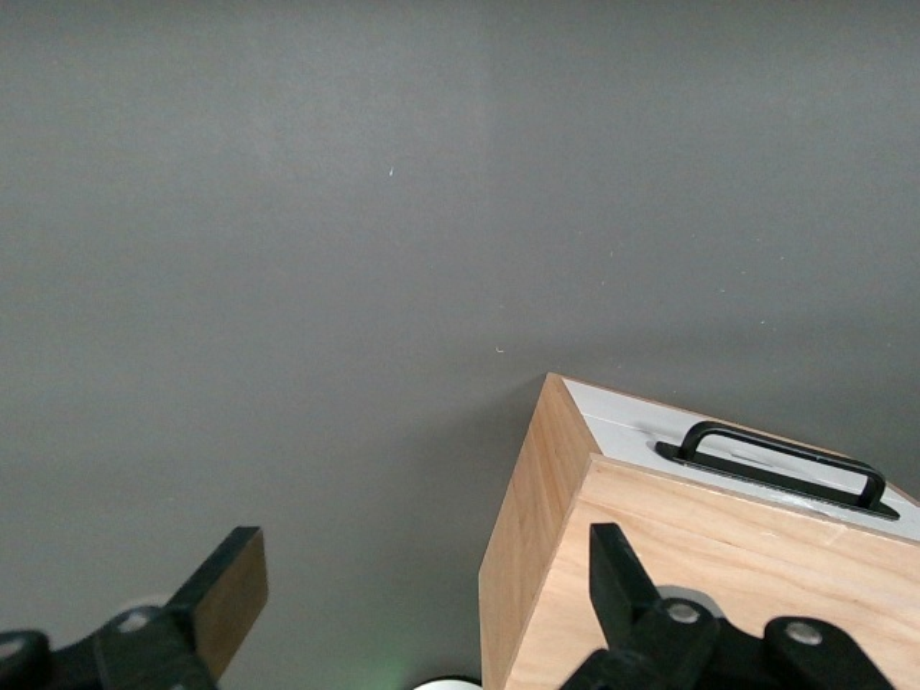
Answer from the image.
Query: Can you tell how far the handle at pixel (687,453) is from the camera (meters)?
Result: About 0.416 meters.
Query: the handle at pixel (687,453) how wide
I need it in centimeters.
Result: Approximately 3.5 centimeters.
